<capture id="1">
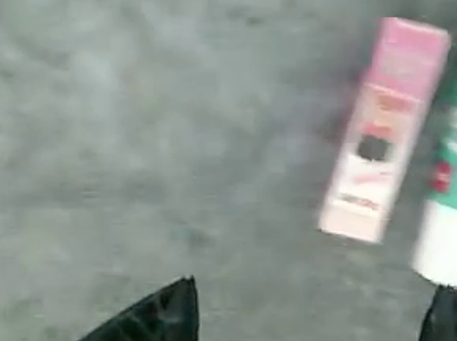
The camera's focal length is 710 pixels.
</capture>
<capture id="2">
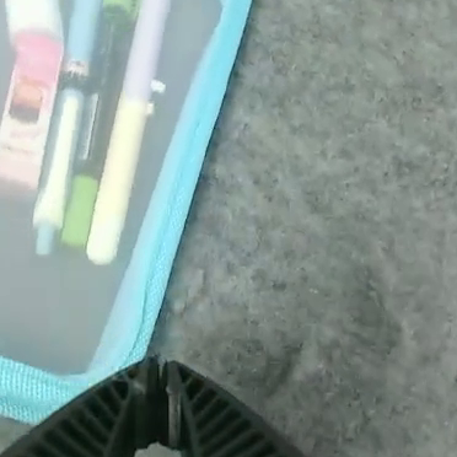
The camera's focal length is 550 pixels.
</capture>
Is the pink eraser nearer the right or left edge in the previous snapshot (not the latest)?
right

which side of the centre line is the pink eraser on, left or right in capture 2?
left

